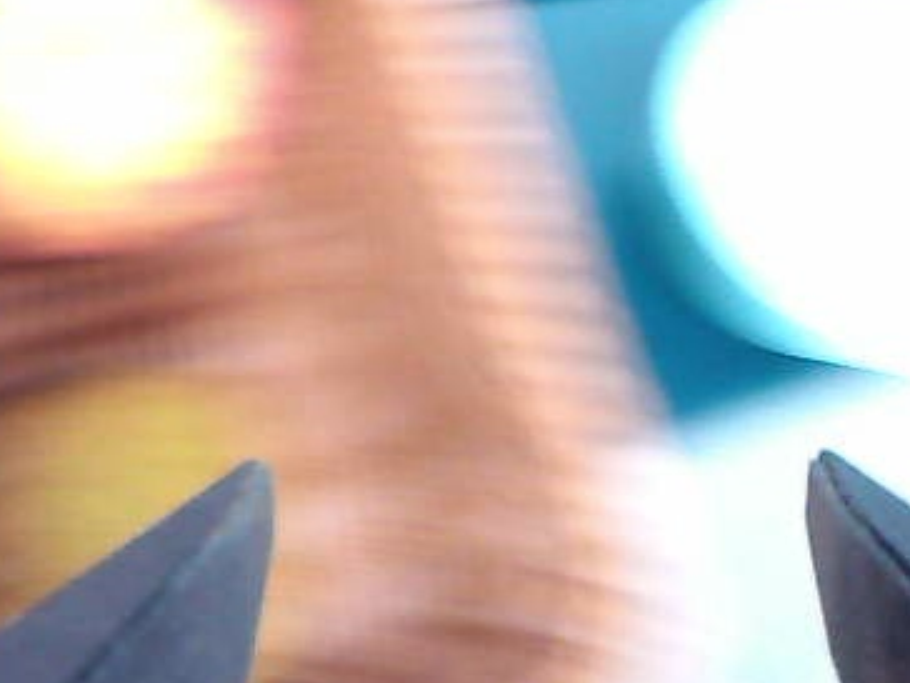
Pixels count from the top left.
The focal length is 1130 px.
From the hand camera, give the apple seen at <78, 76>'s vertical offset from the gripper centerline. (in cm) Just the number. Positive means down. -1.7
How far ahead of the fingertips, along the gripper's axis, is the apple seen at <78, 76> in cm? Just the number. 11.8
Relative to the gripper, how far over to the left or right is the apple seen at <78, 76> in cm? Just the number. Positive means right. -9.4
